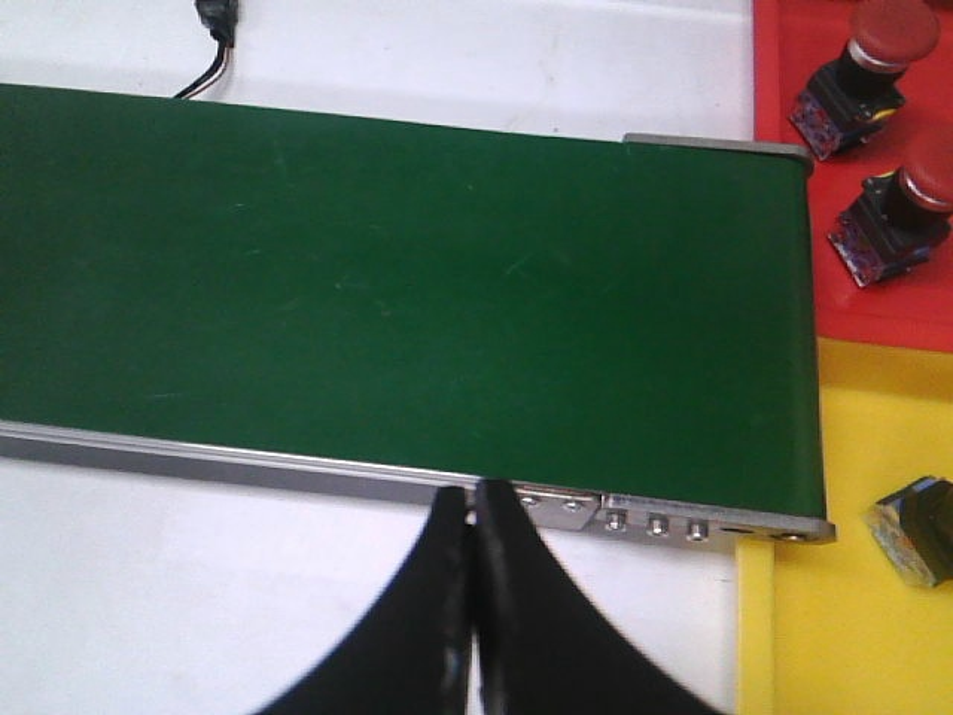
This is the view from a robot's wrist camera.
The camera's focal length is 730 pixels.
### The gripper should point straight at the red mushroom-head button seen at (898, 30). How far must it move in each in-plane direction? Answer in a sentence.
Shift it 179 mm right and 84 mm up.

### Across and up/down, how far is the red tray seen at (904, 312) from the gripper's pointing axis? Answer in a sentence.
Move 199 mm right and 39 mm down.

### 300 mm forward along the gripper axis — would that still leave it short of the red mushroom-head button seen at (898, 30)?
No.

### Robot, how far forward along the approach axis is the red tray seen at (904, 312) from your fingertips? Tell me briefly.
234 mm along the approach axis.

